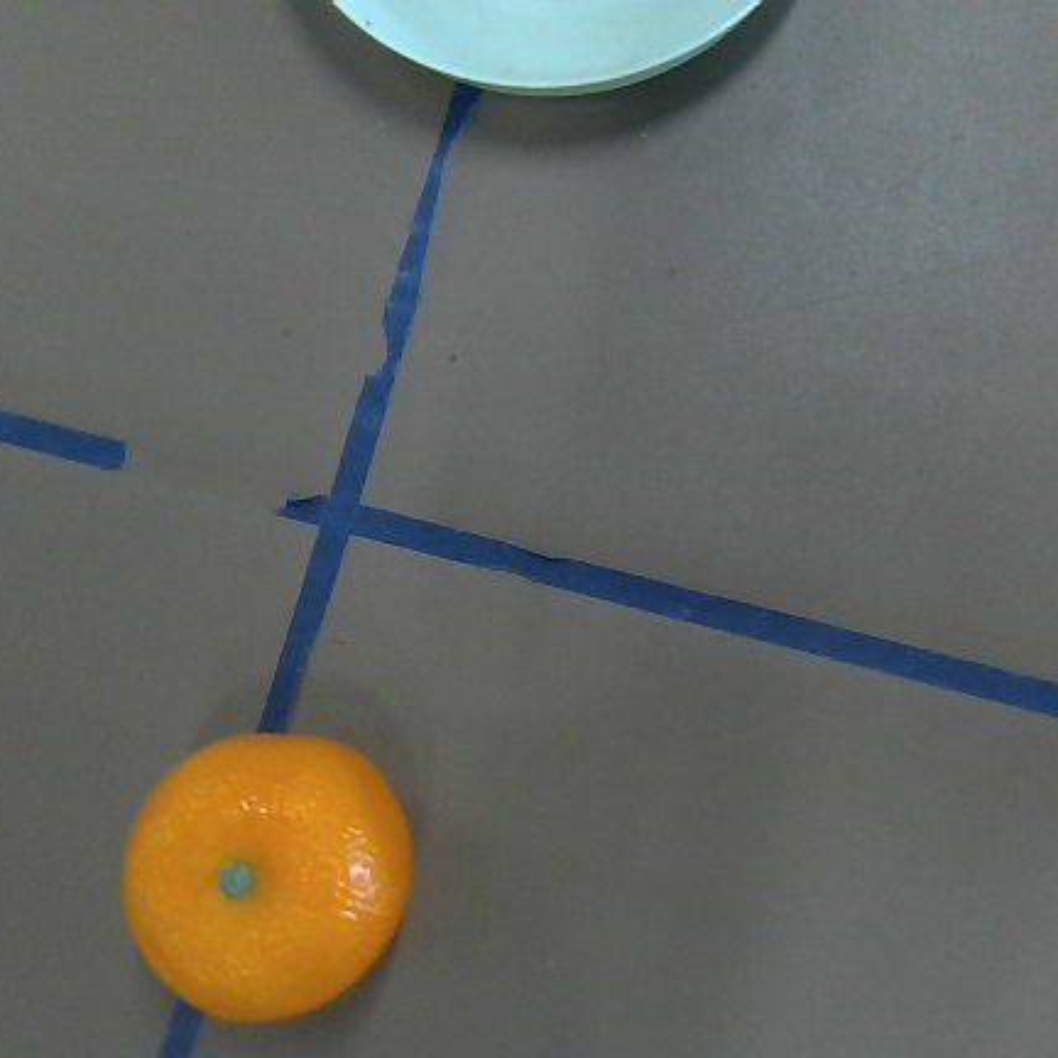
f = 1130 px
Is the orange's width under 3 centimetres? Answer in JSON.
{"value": false}
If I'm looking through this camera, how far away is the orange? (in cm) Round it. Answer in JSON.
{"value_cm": 29}
